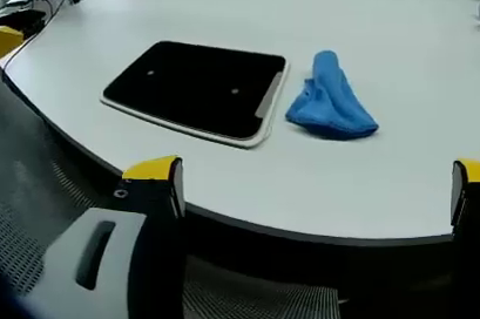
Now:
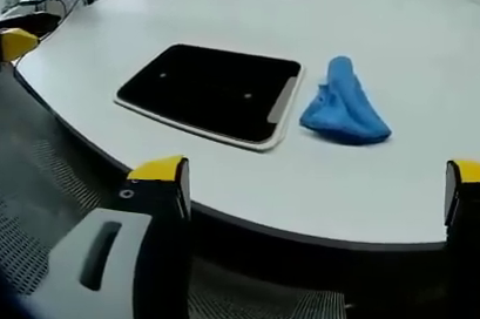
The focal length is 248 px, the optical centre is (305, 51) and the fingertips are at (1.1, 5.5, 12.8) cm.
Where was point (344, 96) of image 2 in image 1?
[330, 91]
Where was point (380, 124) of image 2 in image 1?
[367, 119]
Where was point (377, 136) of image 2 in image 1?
[363, 131]
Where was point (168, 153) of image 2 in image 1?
[160, 153]
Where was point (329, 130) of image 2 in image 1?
[315, 125]
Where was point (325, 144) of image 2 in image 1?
[312, 140]
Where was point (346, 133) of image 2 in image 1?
[333, 128]
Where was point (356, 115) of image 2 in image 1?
[342, 110]
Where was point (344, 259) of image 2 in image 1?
[339, 255]
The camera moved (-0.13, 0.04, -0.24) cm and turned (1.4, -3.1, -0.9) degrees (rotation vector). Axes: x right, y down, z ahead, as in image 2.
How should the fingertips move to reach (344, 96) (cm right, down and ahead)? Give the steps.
Same point in image 1: (330, 91)
Lens distortion: small
With the camera's turn undone = (330, 91) rotated by (-1.4, 3.1, 0.9) degrees = (343, 98)
Shift in y = 98 - 96 = 2 px, too small to triangulate
Depth ≈ 25.8 cm
Right of the camera = (x - centre x) · depth / focal length = (344 - 305) · 25.8 / 248 = 4.1 cm
Down from the camera = (y - centre y) · depth / focal length = (96 - 51) · 25.8 / 248 = 4.7 cm
From the fingertips = (right, down, depth) - fingertips = (4.1, 4.7, 25.8) - (1.1, 5.5, 12.8) = (3.0, -0.8, 13.0) cm
If I closed now, would that point be between the fingertips? no
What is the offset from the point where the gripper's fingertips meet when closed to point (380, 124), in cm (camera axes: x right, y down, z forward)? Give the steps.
Same point in image 1: (367, 119)
Lens distortion: small
With the camera's turn undone = (367, 119) rotated by (-1.4, 3.1, 0.9) degrees = (381, 128)
Shift in y = 128 - 124 = 4 px, too small to triangulate
Depth ≈ 23.2 cm
Right of the camera ≈ 7.5 cm
Down from the camera ≈ 7.3 cm
From the fingertips = (right, down, depth) - fingertips = (7.5, 7.3, 23.2) - (1.1, 5.5, 12.8) = (6.4, 1.8, 10.4) cm
If I closed now, would that point be between the fingertips? no
